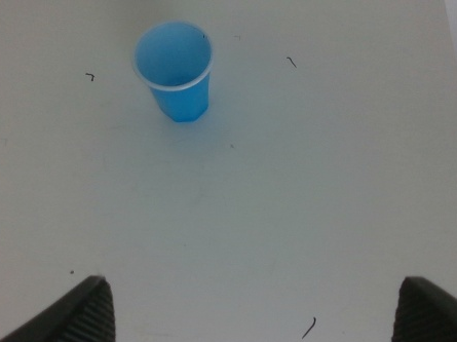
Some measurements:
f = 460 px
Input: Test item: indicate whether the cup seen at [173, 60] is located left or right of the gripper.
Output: left
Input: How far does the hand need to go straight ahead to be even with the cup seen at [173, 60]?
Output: around 14.3 in
